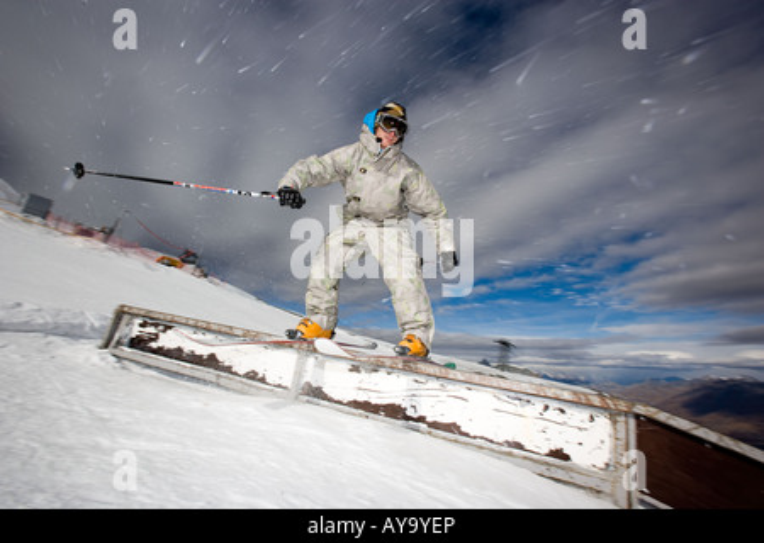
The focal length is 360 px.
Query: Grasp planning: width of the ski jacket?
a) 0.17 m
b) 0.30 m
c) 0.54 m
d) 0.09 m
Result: c
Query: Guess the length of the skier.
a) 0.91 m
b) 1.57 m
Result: b
